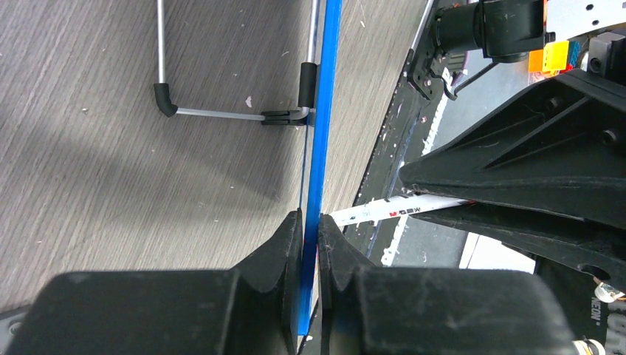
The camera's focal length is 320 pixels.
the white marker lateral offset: Right by 50 millimeters.
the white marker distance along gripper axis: 7 millimeters.
